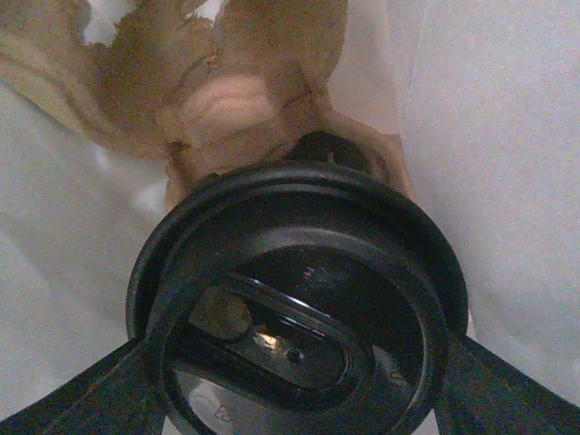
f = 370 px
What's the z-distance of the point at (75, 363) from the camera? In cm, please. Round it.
15 cm
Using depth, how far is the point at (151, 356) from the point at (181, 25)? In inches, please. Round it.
4 in
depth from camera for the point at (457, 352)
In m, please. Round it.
0.08 m
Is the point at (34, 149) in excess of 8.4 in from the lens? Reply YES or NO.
NO
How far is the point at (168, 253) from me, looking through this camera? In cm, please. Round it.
9 cm
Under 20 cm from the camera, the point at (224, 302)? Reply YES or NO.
YES
